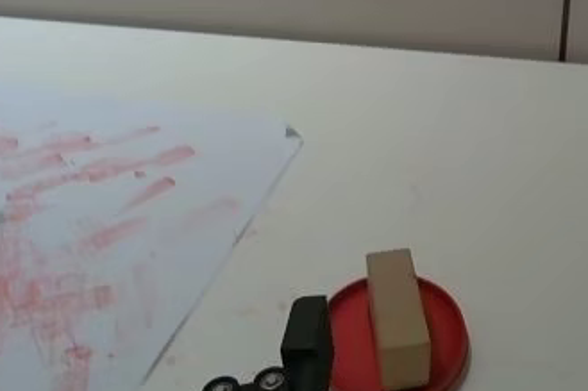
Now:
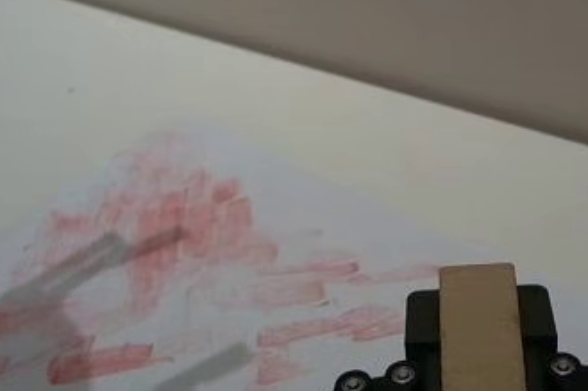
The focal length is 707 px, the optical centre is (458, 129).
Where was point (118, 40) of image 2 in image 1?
out of view
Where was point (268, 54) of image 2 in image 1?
out of view
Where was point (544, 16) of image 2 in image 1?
out of view
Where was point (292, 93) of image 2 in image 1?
[17, 36]
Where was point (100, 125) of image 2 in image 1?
out of view
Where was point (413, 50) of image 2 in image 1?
out of view
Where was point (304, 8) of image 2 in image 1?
out of view
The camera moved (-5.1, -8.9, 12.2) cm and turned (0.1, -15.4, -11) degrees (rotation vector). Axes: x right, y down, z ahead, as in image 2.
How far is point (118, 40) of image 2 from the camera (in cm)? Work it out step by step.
Match in image 1: out of view, so can't triangulate
Depth ≈ 50.1 cm
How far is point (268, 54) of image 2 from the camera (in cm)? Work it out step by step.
Match in image 1: out of view, so can't triangulate
Depth ≈ 50.2 cm
